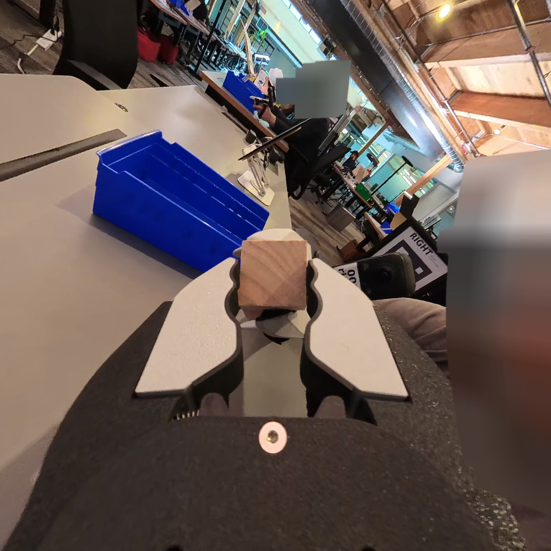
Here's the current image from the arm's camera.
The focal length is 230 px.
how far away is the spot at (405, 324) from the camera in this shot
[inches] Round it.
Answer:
17 inches
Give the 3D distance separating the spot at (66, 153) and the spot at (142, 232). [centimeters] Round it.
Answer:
21 centimeters
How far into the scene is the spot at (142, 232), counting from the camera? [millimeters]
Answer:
374 millimeters
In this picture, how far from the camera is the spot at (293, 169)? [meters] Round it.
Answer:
2.11 meters
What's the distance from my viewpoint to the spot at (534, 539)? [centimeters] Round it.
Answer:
23 centimeters
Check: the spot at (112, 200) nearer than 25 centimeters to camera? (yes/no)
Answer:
no
